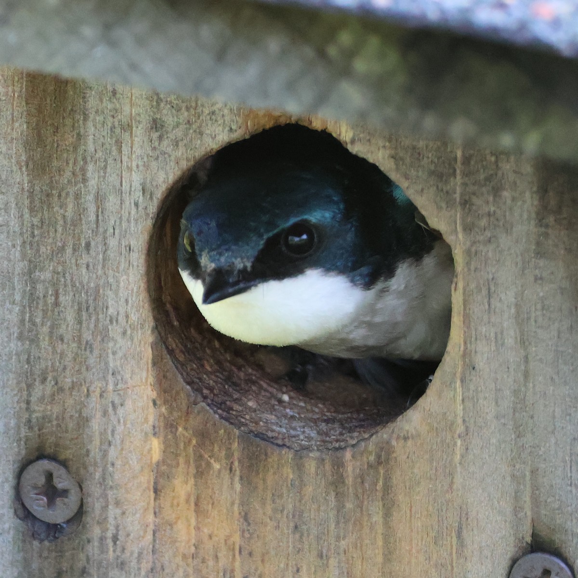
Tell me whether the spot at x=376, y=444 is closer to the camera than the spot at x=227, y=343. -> yes
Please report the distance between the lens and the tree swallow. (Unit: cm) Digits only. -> 13.7
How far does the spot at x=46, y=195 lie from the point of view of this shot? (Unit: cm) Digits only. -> 12.8
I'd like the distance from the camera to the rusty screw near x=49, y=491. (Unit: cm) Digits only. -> 13.4
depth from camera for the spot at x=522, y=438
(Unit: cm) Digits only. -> 11.4
